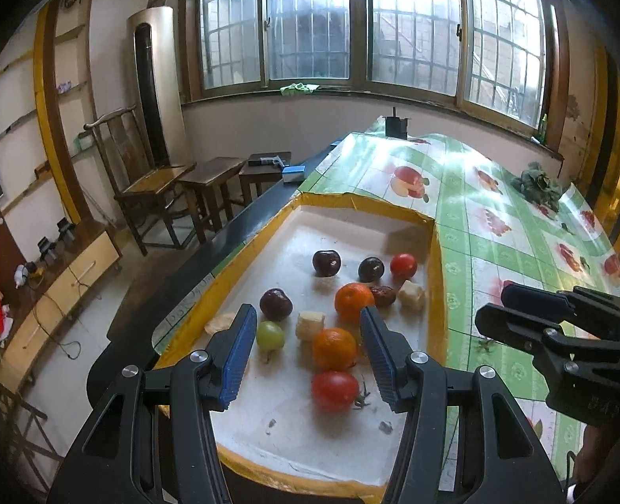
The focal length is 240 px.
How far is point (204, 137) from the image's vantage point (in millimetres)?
1656

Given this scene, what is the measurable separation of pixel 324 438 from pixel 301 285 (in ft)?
0.497

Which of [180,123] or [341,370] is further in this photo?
[180,123]

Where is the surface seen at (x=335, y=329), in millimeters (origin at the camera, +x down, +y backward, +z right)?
(60, -181, 20)

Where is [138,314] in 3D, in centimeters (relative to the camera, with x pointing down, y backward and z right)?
(7.0, -21.7, -19.2)

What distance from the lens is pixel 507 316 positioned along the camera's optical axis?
9.4cm

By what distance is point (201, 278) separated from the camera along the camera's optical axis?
261 mm

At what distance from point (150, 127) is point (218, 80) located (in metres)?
0.707

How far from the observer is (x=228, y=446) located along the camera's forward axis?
0.413 feet

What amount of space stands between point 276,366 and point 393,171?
38.0 centimetres

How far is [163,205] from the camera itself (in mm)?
1152

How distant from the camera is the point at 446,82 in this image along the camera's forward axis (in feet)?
3.514

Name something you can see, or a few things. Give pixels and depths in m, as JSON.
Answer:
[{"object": "tray", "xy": [439, 280], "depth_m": 0.208}]

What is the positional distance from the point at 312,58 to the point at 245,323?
1781mm

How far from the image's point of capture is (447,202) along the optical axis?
396mm

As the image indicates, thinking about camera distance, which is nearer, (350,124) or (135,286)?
(135,286)

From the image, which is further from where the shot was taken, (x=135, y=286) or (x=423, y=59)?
(x=423, y=59)

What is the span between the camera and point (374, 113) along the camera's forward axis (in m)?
1.214
